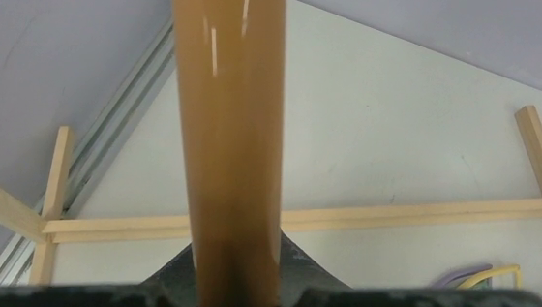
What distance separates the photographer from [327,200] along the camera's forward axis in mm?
501

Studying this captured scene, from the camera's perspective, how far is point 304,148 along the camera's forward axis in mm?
528

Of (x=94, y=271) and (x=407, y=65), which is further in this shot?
(x=407, y=65)

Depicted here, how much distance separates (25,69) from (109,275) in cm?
23.5

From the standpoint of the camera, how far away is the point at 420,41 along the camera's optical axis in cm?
60.1

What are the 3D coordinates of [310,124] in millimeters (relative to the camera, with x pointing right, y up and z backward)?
(49, 37, -543)

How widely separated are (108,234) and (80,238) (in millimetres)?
32

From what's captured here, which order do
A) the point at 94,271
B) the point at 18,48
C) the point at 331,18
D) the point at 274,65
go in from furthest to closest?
the point at 331,18
the point at 94,271
the point at 18,48
the point at 274,65

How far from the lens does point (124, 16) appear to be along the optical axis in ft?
1.767

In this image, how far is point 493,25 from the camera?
1.766 ft

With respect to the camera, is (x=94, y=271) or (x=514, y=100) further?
(x=514, y=100)

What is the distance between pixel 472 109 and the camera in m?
0.567

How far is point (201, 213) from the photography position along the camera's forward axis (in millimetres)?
60

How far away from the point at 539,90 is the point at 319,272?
2.052ft

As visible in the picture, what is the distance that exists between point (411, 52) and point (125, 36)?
1.309 feet

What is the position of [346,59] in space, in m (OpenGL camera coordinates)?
(0.105, 0.131, -0.589)

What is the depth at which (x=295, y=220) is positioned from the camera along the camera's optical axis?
0.447 m

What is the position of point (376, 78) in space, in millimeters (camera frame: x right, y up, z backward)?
(143, 101, -579)

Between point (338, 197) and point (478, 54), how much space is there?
0.935ft

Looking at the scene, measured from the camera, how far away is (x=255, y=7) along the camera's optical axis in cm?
5.0

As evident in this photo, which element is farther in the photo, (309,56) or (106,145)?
(309,56)

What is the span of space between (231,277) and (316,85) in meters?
0.522

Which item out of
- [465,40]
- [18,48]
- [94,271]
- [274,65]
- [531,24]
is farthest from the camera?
[465,40]
